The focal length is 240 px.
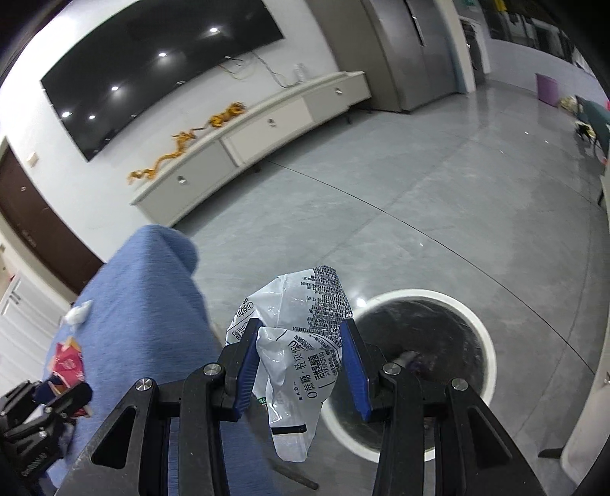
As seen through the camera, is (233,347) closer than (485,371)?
Yes

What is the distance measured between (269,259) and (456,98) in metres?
2.194

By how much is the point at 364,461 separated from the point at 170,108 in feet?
6.253

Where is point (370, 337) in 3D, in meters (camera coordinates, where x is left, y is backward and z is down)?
(-0.119, -0.379, 0.124)

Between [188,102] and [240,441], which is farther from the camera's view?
[188,102]

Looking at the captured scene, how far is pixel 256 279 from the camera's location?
86.5 cm

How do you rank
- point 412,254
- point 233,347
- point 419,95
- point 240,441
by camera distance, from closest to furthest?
point 233,347 < point 240,441 < point 412,254 < point 419,95

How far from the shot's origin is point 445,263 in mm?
610

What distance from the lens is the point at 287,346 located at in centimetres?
10.9

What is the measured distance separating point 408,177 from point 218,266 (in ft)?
3.073

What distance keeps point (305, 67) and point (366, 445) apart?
2.096 metres

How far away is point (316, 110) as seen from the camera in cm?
133.5

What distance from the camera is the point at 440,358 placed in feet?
1.225

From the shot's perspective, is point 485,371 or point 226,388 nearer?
point 226,388

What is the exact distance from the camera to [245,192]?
1.375 meters

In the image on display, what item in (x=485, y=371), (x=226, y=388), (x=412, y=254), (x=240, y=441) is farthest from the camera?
(x=412, y=254)

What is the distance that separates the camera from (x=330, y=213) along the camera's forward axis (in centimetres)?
94.3

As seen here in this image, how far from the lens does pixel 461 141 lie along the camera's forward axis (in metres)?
0.941

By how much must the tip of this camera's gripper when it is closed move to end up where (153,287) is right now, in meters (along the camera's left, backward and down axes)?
(0.183, -0.116, -0.011)

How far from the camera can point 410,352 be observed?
444 millimetres

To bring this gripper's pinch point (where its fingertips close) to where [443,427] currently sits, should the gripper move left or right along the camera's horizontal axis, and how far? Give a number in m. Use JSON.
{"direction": "right", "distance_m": 0.049}

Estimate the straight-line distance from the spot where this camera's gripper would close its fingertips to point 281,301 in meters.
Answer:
0.020

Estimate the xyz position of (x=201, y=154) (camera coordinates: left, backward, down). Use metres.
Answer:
(0.573, -1.149, -0.639)

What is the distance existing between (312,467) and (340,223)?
0.813 meters

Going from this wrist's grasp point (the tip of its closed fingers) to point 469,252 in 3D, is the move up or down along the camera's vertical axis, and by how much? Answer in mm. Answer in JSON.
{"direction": "up", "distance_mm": 78}

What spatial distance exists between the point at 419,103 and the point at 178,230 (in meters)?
2.028

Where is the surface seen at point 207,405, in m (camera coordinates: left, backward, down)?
(0.031, -0.062, 0.046)
